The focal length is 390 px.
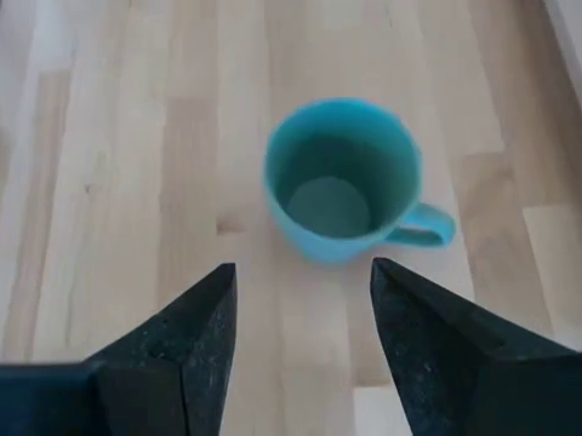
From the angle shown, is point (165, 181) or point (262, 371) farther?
point (165, 181)

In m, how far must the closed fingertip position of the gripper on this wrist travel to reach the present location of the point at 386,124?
0.151

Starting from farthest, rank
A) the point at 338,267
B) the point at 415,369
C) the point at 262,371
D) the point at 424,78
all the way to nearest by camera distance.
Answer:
1. the point at 424,78
2. the point at 338,267
3. the point at 262,371
4. the point at 415,369

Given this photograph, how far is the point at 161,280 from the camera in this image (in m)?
0.296

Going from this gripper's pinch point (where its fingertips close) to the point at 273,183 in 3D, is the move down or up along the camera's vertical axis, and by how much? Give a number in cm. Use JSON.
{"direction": "up", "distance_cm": 4.0}

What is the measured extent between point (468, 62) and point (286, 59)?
0.160 m

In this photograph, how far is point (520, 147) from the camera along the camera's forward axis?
328 millimetres

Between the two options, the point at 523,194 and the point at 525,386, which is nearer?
the point at 525,386

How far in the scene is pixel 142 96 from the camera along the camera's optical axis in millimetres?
351

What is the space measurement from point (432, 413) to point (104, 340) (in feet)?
0.878

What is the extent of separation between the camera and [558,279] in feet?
0.964

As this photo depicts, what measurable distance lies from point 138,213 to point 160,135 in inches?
2.89

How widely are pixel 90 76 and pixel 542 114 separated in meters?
0.399

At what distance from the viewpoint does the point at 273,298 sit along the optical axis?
0.956 feet

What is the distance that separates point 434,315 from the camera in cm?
7.5

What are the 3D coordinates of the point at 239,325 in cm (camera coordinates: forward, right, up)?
(28.5, -3.8, -7.8)

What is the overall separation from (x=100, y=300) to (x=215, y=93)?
0.199 m

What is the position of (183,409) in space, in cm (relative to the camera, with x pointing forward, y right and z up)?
(6.1, -1.7, -3.0)

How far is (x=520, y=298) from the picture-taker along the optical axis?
0.290 metres

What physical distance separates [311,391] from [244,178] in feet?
0.551

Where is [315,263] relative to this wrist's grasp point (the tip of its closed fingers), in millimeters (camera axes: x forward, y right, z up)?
(190, 15, -15)

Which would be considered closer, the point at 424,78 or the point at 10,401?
the point at 10,401

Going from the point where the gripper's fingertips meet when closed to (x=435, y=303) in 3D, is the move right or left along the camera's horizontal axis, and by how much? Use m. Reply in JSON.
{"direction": "right", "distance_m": 0.025}

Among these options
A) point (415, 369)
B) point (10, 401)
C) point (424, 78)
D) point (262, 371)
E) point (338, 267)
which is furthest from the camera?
point (424, 78)

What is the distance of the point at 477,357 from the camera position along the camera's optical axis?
0.206 feet

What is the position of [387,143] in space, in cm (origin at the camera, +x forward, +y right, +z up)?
(24.4, 5.8, 4.5)

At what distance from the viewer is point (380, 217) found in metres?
0.283
